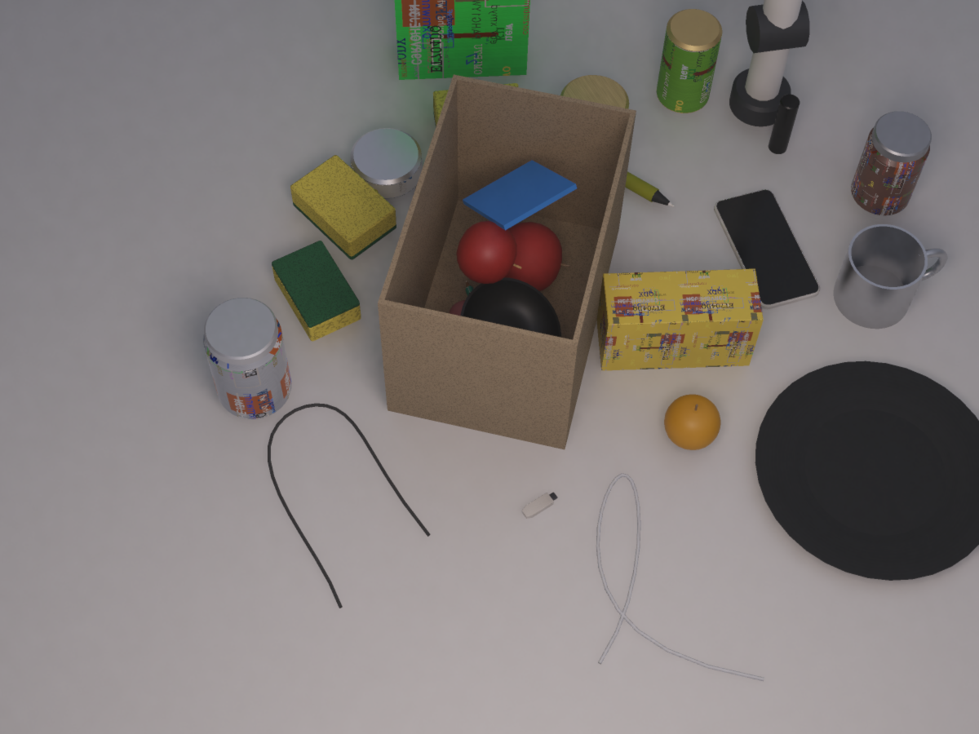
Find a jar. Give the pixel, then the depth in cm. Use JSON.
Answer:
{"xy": [247, 358], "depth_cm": 160.0}

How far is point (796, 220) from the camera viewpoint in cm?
185.4

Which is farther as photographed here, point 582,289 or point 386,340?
point 582,289

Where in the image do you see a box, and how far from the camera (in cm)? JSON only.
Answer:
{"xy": [678, 319], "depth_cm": 166.6}

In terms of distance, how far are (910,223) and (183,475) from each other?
895 millimetres

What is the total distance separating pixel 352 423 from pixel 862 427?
560mm

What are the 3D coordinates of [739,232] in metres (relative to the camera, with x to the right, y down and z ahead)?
(0.294, -0.158, 1.834)

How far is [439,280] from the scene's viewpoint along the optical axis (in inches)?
70.93

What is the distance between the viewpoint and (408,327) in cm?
155.3

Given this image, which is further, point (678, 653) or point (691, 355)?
point (691, 355)

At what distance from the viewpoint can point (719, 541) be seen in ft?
5.39

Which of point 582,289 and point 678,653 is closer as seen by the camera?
point 678,653

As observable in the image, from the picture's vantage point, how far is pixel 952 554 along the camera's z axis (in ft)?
5.33

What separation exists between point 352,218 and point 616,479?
435 millimetres

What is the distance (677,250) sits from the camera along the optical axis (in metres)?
1.83

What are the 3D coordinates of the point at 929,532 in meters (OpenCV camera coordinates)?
(0.464, 0.174, 1.645)

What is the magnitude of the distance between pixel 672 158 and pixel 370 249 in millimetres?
387

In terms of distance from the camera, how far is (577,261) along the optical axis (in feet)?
5.96

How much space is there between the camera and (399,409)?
170.8 cm
